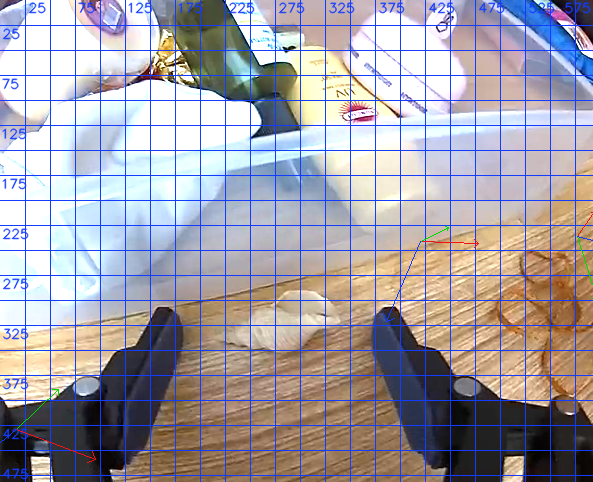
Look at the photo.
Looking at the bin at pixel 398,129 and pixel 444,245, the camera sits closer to the bin at pixel 398,129.
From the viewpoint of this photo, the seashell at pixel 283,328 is 5 in away.
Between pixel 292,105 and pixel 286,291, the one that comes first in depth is pixel 286,291.
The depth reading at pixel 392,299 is 5 in.
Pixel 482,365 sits 5 in from the camera.
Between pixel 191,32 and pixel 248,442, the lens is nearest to pixel 248,442.
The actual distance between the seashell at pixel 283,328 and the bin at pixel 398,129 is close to 3 in.
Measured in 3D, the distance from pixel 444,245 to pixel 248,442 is 4 in.
